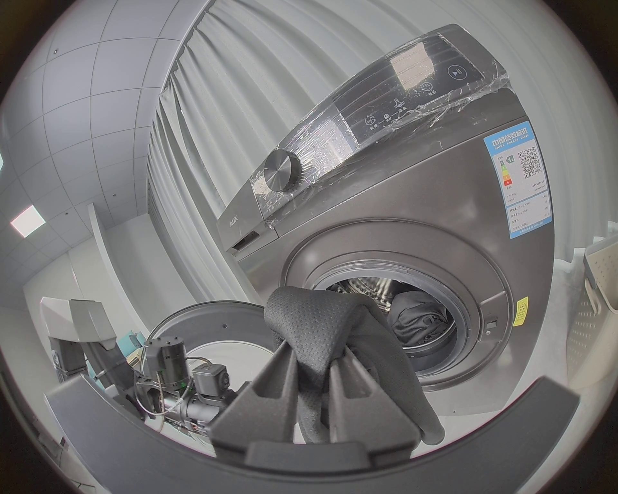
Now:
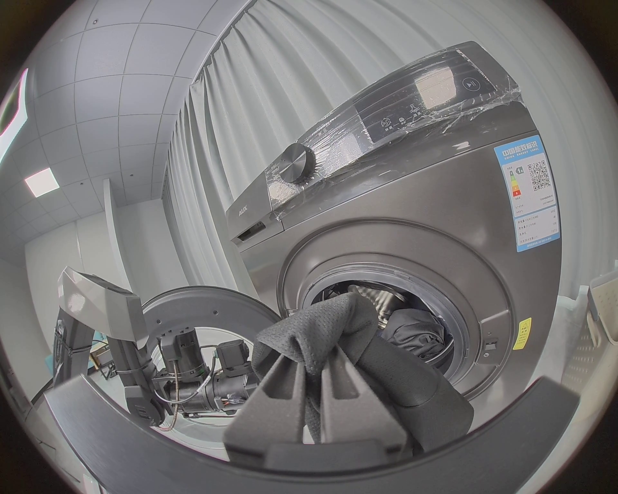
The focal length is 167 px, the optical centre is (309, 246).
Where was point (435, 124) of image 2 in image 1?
[422, 119]
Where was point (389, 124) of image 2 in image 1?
[374, 122]
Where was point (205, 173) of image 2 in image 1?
[188, 181]
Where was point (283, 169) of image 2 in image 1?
[269, 178]
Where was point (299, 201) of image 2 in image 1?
[289, 208]
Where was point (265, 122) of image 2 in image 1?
[241, 120]
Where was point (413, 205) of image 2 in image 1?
[406, 203]
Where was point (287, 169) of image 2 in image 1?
[273, 177]
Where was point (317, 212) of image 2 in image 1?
[309, 217]
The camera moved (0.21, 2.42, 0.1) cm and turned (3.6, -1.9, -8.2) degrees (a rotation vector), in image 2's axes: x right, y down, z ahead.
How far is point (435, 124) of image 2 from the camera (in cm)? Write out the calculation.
Same point in image 1: (422, 119)
Lens distortion: too large to triangulate
Estimated depth ≈ 11.8 cm
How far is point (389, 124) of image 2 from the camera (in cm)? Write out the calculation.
Same point in image 1: (374, 122)
Lens distortion: too large to triangulate
Estimated depth ≈ 14.5 cm
